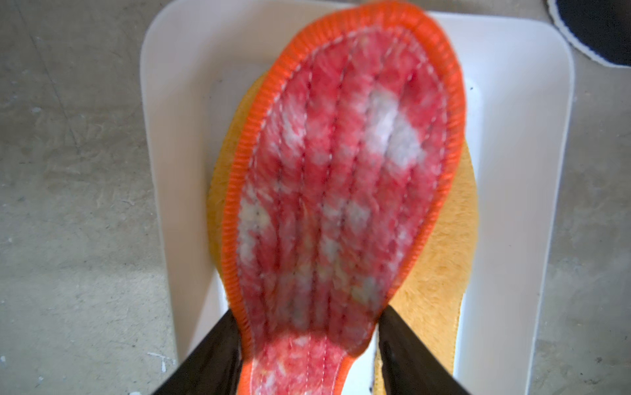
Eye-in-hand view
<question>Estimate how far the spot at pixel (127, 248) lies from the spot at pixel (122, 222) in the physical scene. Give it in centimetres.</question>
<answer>~1.4 centimetres</answer>
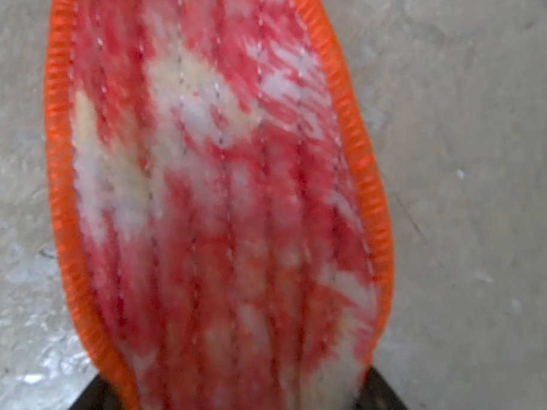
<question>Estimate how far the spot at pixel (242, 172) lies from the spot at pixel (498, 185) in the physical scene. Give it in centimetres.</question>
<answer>~6.2 centimetres</answer>
